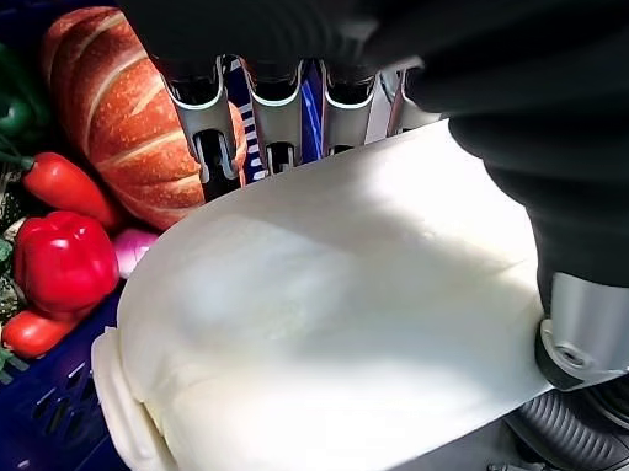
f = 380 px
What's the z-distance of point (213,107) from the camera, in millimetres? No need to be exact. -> approximately 124 mm
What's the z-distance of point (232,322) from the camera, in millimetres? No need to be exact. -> approximately 93 mm
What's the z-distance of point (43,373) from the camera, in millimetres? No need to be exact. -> approximately 314 mm
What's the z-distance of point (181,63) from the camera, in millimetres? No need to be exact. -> approximately 92 mm
